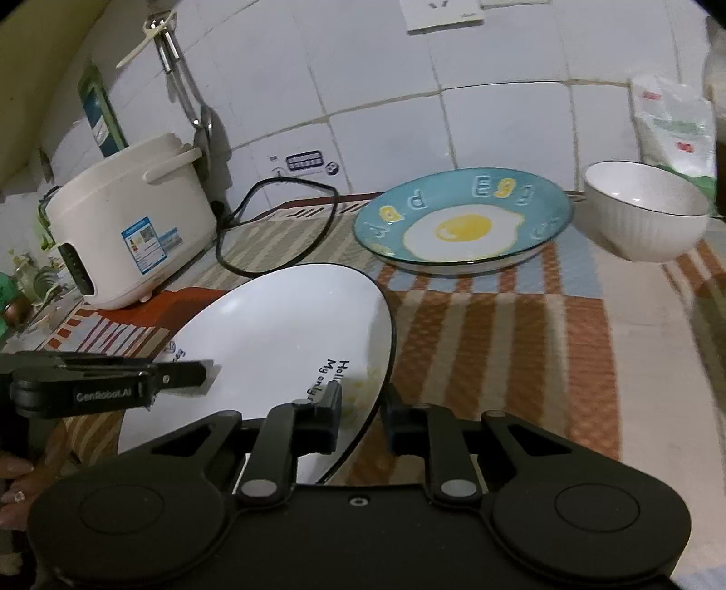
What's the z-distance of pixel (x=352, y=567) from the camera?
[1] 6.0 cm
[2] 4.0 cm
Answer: 2
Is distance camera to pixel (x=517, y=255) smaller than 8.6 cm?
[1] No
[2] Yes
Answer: 1
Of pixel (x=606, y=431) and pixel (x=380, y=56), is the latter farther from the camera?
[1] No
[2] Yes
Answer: 2
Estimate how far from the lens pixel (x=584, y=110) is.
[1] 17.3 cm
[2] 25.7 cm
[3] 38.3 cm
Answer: 2
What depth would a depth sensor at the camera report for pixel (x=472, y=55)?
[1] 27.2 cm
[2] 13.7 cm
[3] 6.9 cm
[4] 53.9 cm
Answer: 1
